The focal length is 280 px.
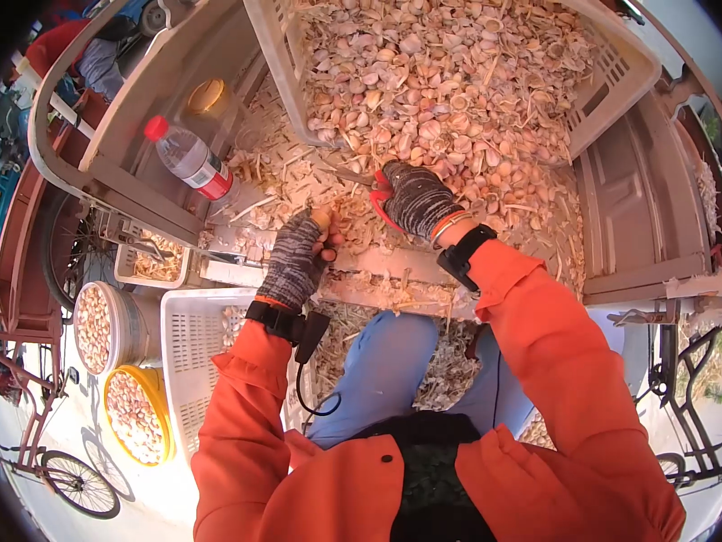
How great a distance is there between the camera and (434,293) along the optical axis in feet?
1.378

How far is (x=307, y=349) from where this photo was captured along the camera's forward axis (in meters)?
0.341

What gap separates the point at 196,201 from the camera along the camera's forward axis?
0.432 meters

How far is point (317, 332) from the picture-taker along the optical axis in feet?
1.135

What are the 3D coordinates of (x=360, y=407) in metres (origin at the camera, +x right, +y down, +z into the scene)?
(-0.003, 0.218, 0.405)

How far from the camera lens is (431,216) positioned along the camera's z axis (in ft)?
1.022

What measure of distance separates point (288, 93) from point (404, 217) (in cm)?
24.7

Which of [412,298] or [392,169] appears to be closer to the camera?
[392,169]

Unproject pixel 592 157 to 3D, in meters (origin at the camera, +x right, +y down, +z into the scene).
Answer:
(0.494, -0.250, 0.403)

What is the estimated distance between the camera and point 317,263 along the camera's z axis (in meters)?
0.376

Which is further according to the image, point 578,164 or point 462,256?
point 578,164

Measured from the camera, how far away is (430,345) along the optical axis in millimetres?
464

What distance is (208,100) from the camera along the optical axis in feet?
1.010

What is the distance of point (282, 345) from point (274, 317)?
35mm

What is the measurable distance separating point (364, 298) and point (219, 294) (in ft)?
1.246

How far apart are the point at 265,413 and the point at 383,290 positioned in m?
0.252

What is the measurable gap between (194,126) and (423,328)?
1.838 feet

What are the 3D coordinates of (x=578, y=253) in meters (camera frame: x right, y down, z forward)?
(0.419, -0.037, 0.413)

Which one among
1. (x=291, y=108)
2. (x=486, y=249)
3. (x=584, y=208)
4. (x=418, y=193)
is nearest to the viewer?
(x=486, y=249)

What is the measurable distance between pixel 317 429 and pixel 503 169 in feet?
1.827

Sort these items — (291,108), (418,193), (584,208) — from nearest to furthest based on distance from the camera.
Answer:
(418,193) → (291,108) → (584,208)

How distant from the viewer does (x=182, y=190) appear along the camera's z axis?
0.389 metres

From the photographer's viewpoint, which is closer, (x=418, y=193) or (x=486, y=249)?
(x=486, y=249)
